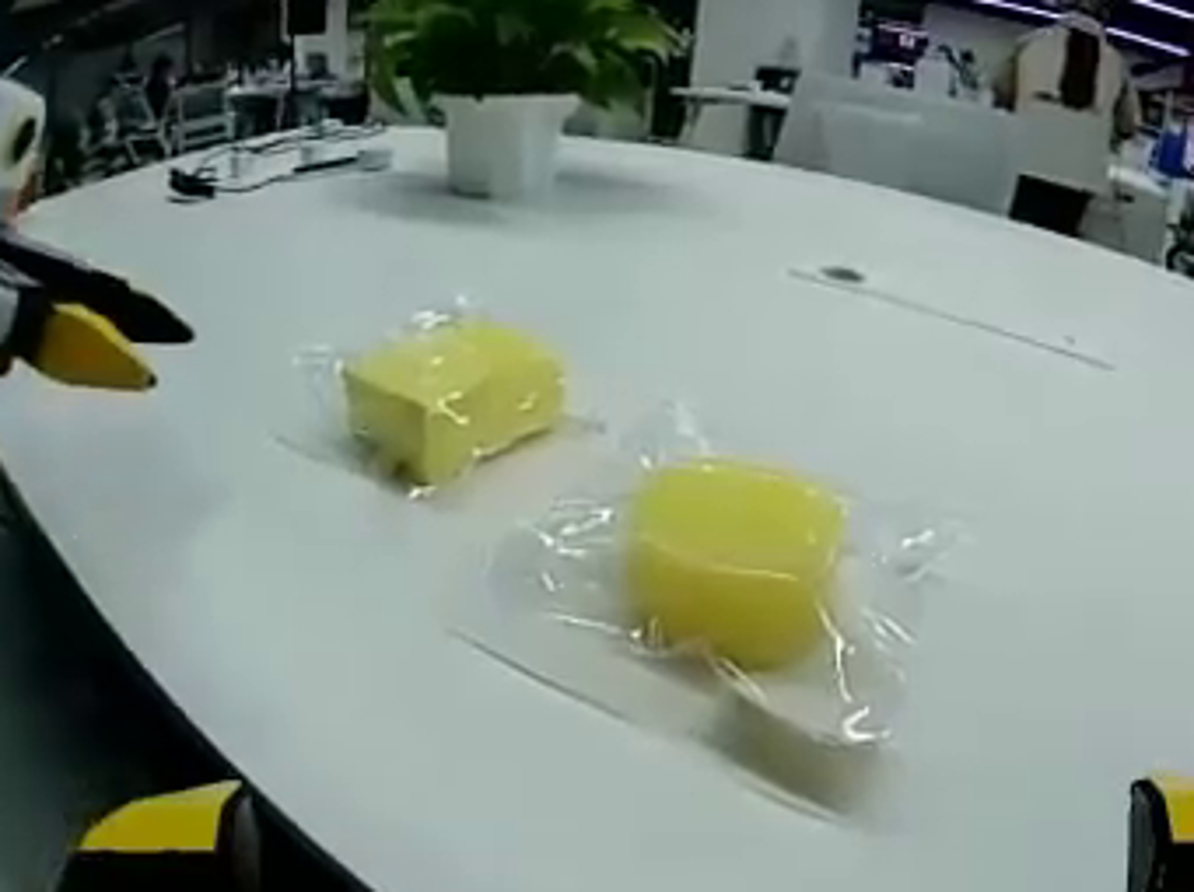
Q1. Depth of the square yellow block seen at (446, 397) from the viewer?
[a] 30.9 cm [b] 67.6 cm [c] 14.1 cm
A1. [a]

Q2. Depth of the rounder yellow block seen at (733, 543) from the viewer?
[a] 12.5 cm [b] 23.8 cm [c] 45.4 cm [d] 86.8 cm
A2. [b]

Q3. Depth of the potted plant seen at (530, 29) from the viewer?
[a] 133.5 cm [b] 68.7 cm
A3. [b]

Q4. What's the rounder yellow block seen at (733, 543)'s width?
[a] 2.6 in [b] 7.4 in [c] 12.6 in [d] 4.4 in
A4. [a]

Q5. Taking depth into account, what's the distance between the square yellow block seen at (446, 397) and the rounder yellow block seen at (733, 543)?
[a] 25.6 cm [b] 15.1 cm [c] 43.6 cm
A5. [b]

